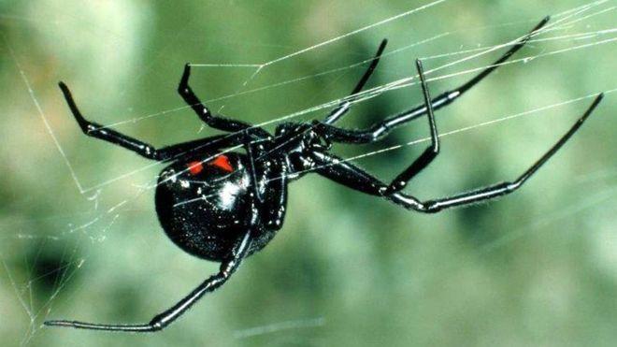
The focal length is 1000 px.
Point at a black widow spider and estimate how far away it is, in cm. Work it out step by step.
Position in the image: (258, 178)
Opposite edges: (45, 324), (598, 95)
Span in pixels = sqrt((598 - 45)**2 + (324 - 95)**2) = 599 px
Actual span ~ 3.8 cm
Distance = focal length * actual span / span in pixels = 1000 * 3.8 / 599 = 6.3 cm
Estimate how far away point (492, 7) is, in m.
0.084
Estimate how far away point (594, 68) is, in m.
0.086
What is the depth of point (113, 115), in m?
0.081
